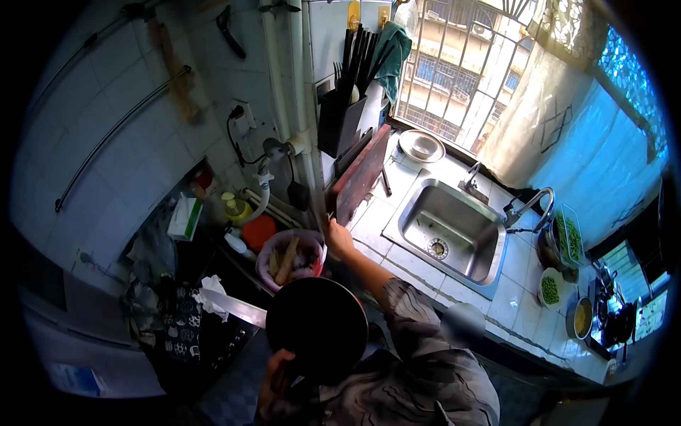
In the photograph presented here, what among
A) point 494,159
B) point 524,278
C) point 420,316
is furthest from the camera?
point 494,159

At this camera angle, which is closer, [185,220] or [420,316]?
[420,316]

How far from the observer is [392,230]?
0.785 m

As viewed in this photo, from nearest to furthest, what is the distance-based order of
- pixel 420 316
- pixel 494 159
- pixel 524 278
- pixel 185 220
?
pixel 420 316 < pixel 185 220 < pixel 524 278 < pixel 494 159

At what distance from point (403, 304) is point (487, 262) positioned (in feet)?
2.203

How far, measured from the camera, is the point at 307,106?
36.9cm

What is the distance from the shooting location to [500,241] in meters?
0.771

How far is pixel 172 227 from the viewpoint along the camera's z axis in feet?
1.798

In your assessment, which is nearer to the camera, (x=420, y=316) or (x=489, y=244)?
(x=420, y=316)

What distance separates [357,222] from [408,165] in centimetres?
38.1

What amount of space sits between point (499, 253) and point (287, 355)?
2.838 feet

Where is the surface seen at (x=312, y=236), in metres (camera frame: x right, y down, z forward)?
(-0.110, 0.060, 0.757)

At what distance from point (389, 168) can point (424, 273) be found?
1.554 feet

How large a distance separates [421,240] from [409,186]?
0.287 meters

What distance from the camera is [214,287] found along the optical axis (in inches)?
20.60

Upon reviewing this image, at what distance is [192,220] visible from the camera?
0.587 meters

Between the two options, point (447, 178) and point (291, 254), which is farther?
point (447, 178)

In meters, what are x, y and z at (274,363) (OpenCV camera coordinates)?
(-0.130, 0.268, 0.327)

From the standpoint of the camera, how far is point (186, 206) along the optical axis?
0.572 metres

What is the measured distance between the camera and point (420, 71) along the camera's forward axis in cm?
666.1

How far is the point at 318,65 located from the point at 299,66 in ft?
0.123

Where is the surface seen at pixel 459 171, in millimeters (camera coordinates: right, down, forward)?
(569, -237, 958)

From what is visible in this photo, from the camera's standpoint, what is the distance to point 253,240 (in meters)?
0.728
